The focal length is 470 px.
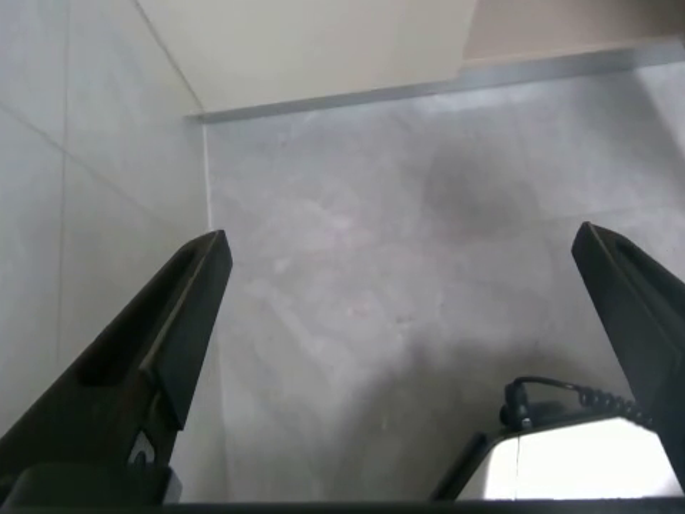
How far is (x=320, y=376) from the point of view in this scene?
725 millimetres

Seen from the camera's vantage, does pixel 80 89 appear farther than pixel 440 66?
No

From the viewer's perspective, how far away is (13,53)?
14.68 inches

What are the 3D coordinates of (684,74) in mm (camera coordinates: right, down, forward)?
(639, -341, 825)

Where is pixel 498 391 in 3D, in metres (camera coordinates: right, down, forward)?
(0.242, 0.209, 0.701)

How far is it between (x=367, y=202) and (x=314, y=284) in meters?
0.17

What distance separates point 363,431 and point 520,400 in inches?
10.91

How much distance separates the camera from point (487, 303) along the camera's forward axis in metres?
0.74

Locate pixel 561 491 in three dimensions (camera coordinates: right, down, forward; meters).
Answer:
(0.216, 0.232, 0.439)

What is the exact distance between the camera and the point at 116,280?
1.552 ft

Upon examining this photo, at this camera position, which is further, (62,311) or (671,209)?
(671,209)

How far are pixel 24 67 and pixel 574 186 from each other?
0.77 m

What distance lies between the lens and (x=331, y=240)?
30.91 inches

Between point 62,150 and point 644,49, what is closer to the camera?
point 62,150

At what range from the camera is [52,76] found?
415mm

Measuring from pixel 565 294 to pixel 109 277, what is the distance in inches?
25.71

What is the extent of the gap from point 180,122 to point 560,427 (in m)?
0.65

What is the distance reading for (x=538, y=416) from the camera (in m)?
0.49

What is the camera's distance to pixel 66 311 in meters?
0.39

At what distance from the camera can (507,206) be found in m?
0.78

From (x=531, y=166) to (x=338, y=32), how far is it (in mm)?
413
